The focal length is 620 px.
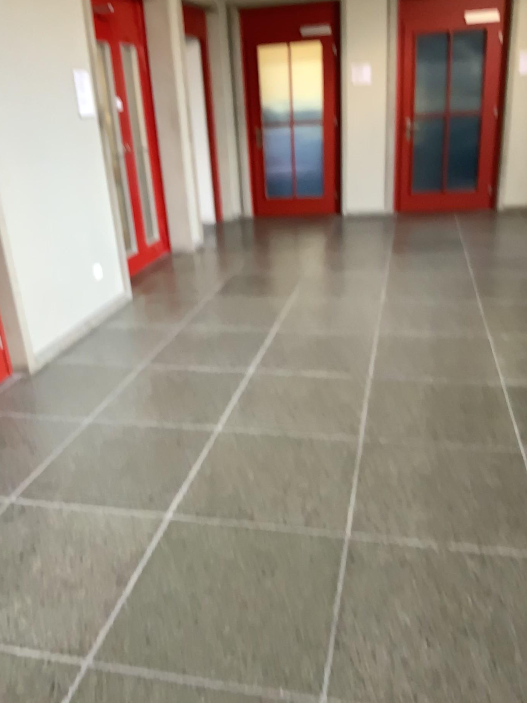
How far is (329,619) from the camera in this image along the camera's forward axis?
1926mm

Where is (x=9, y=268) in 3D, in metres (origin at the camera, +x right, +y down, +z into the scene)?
(-1.46, -0.48, 3.56)

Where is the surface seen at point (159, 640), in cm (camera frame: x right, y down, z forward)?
(-31, 87, 188)

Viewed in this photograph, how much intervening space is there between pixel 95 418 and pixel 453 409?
1825 mm

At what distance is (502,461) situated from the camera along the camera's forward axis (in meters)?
2.68

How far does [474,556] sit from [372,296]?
2.88 meters

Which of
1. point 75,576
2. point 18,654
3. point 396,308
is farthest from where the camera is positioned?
point 396,308

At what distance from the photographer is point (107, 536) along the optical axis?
234 cm

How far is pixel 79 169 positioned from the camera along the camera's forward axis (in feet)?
14.0

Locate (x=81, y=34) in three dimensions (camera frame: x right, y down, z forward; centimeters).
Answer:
(-123, -215, 418)

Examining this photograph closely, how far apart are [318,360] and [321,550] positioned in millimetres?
1691

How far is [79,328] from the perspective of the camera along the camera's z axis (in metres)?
4.37

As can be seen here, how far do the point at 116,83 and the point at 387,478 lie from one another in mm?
3902

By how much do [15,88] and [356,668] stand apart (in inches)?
134

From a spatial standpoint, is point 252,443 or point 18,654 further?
point 252,443

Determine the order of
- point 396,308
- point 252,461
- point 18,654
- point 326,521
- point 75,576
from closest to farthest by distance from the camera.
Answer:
point 18,654, point 75,576, point 326,521, point 252,461, point 396,308

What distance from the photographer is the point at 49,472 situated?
9.04 feet

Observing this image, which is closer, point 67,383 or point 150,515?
point 150,515

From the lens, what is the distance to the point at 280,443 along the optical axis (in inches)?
114

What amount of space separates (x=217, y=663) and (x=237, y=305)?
3238 millimetres

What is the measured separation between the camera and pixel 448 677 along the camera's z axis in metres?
1.73

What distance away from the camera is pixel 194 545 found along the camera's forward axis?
2.27 meters

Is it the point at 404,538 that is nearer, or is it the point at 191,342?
the point at 404,538
